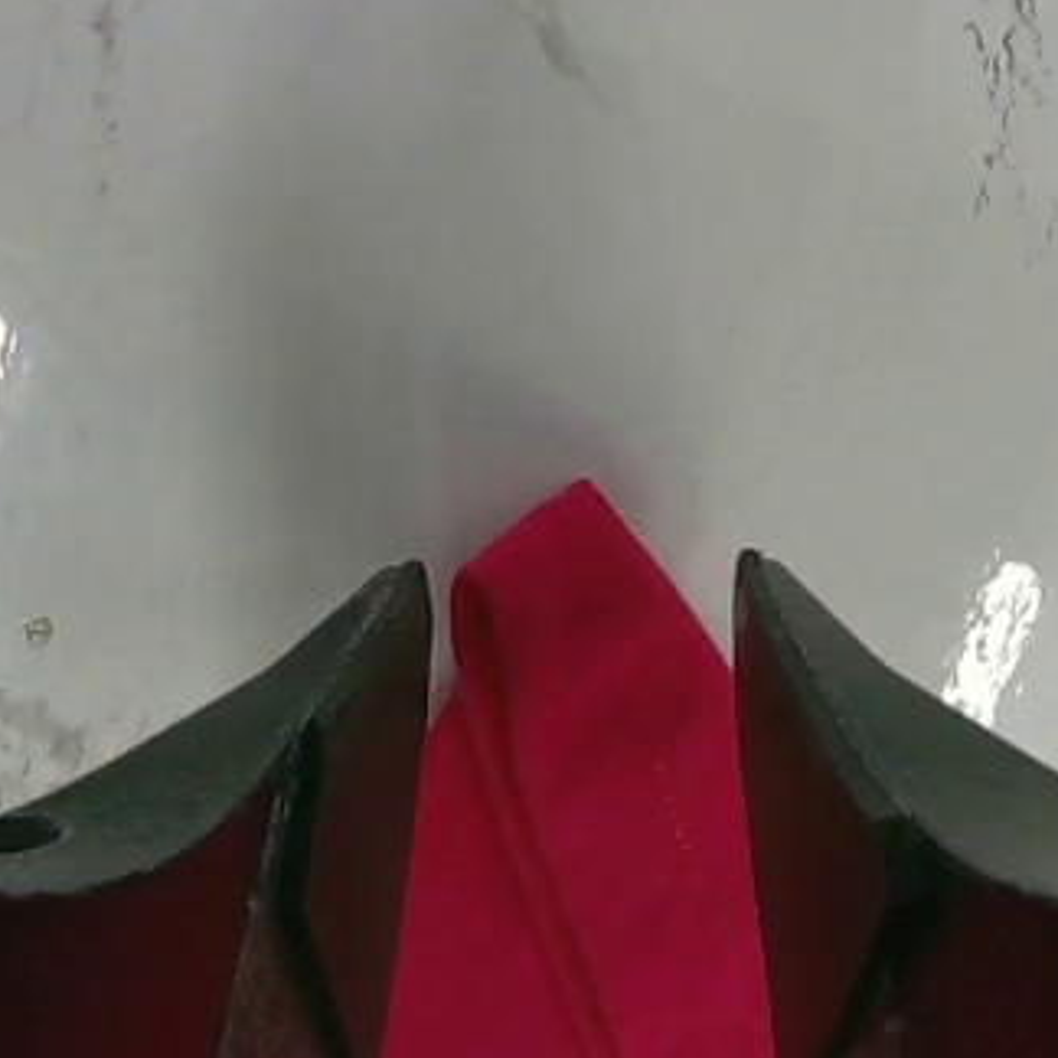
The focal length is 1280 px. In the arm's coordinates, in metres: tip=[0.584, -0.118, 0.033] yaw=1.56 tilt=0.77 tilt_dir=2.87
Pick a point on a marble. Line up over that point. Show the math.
Marble: at (981, 122)
Where the gripper would land: (562, 582)
Error right in the picture ≈ 0.054 m
Error up in the picture ≈ 0.056 m
Picture right, in the arm's axes = (cos(yaw), sin(yaw)) = (cos(1.56), sin(1.56)) = (0.011, 1.000)
Picture up, in the arm's axes = (-sin(yaw), cos(yaw)) = (-1.000, 0.011)
Move = error right × picture right + error up × picture up = 0.054 × (0.011, 1.000) + 0.056 × (-1.000, 0.011) = (-0.055, 0.055) m
Target = tip + move = (0.584, -0.118) + (-0.055, 0.055) = (0.529, -0.063) m
Distance to move = √((-0.055)² + 0.055²) = 0.078 m
Lined up already (within 0.02 m)? 0.078 ≥ 0.02, so no
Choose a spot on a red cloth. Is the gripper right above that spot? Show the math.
Red cloth: at (582, 1053)
Where the gripper would land: (562, 582)
Error right in the picture ≈ 0.003 m
Error up in the picture ≈ -0.067 m
Picture right, in the arm's axes = (cos(yaw), sin(yaw)) = (cos(1.56), sin(1.56)) = (0.011, 1.000)
Picture up, in the arm's axes = (-sin(yaw), cos(yaw)) = (-1.000, 0.011)
Move = error right × picture right + error up × picture up = 0.003 × (0.011, 1.000) + (-0.067) × (-1.000, 0.011) = (0.067, 0.002) m
Target = tip + move = (0.584, -0.118) + (0.067, 0.002) = (0.651, -0.116) m
Distance to move = √(0.067² + 0.002²) = 0.067 m
Lined up (within 0.02 m)? 0.067 ≥ 0.02, so no
